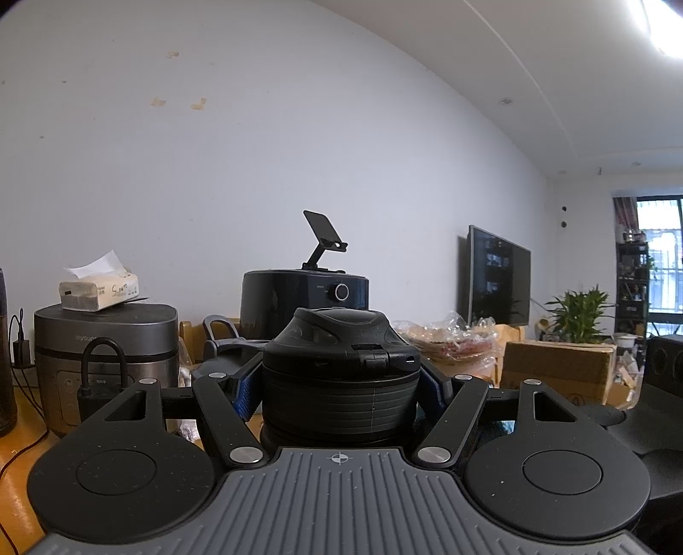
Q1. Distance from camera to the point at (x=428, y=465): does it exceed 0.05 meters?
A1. Yes.

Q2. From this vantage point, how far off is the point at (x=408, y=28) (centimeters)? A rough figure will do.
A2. Approx. 120 centimeters.

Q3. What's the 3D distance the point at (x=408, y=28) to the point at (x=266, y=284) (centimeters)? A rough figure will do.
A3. Approx. 153 centimeters.

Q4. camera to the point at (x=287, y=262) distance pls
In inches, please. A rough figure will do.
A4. Approx. 41 inches.

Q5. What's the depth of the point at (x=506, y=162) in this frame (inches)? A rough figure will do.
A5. Approx. 82 inches.

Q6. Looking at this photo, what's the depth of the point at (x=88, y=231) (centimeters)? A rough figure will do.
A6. Approx. 66 centimeters.

